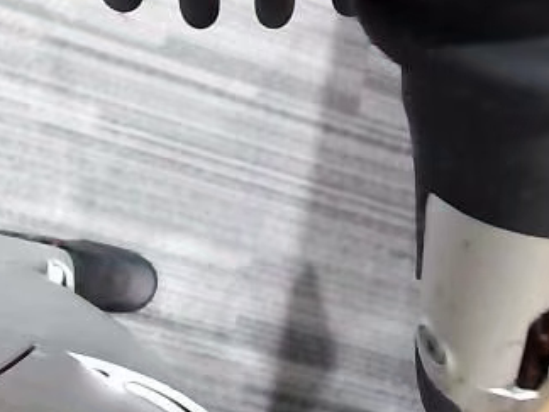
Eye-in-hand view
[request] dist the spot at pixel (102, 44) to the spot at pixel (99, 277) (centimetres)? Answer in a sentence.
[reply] Measured point to point, the spot at pixel (102, 44) and the spot at pixel (99, 277) are 27.9 cm apart.
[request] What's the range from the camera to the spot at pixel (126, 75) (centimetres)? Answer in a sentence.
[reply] The camera sees the spot at pixel (126, 75) at a depth of 60.3 cm.
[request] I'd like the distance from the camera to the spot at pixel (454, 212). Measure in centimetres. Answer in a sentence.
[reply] The distance between the camera and the spot at pixel (454, 212) comes out to 8.7 cm.
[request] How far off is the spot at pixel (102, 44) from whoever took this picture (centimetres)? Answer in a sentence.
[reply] From the viewpoint of this photo, the spot at pixel (102, 44) is 60.0 cm away.
